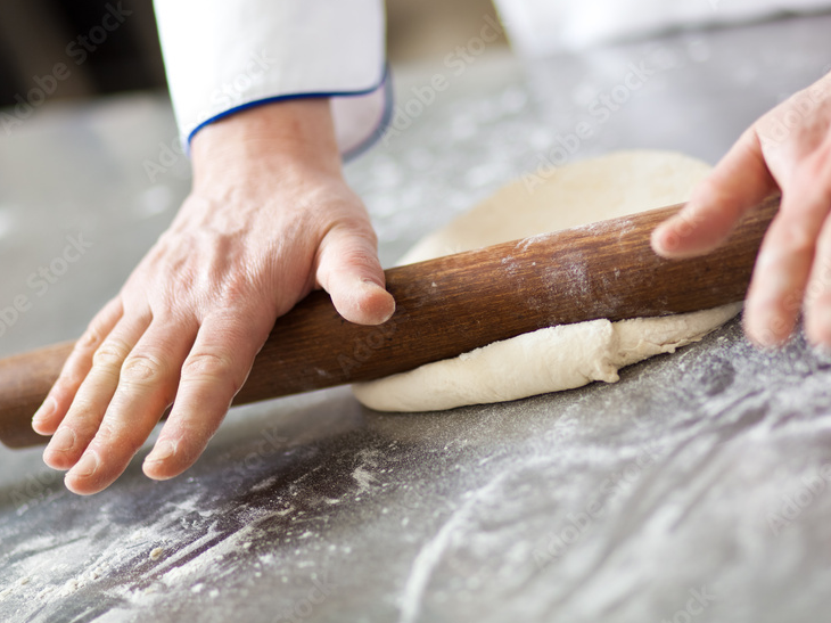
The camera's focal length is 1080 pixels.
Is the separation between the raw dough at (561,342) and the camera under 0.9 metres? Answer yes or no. Yes.
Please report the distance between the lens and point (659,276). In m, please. 0.470 metres.
